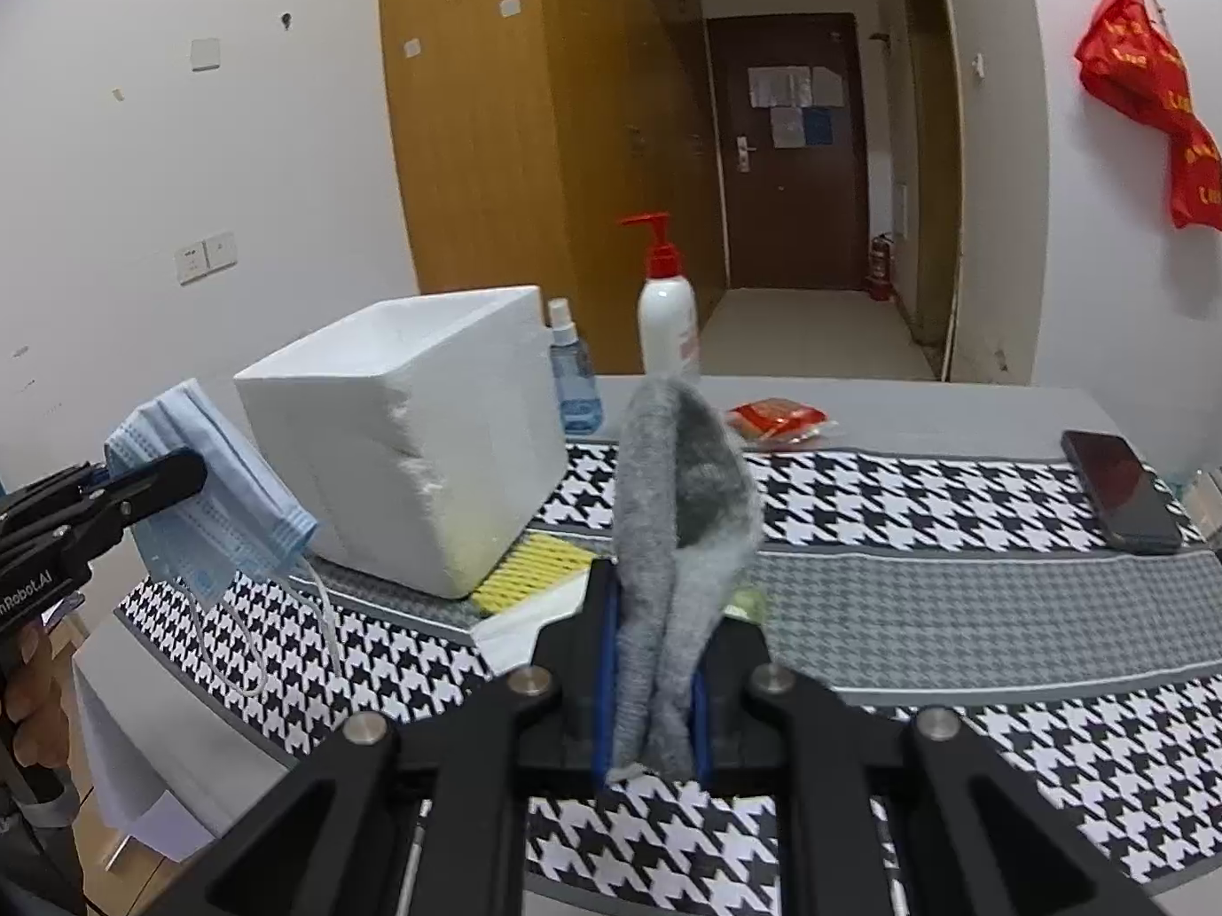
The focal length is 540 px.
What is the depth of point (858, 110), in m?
3.013
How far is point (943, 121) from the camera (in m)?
2.025
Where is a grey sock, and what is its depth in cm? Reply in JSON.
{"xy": [664, 598], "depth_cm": 9.3}
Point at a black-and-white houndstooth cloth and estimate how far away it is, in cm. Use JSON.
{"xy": [836, 497], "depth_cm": 38.5}
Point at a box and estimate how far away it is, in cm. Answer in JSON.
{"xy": [408, 421], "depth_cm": 27.0}
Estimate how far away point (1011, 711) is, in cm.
20.3
